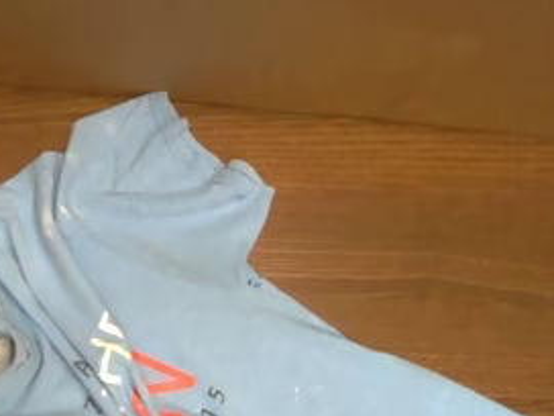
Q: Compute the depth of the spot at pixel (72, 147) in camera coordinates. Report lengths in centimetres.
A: The estimated depth of the spot at pixel (72, 147) from the camera is 54.4 centimetres.
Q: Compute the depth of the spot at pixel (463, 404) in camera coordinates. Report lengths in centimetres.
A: The estimated depth of the spot at pixel (463, 404) from the camera is 57.9 centimetres.
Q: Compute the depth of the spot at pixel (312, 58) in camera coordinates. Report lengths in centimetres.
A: The estimated depth of the spot at pixel (312, 58) from the camera is 55.1 centimetres.
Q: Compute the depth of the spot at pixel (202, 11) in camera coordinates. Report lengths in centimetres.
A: The estimated depth of the spot at pixel (202, 11) from the camera is 47.9 centimetres.
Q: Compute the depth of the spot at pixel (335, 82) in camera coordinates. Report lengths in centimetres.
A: The estimated depth of the spot at pixel (335, 82) from the camera is 59.4 centimetres.
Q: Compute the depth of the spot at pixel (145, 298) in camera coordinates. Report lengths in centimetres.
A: The estimated depth of the spot at pixel (145, 298) from the camera is 51.8 centimetres.
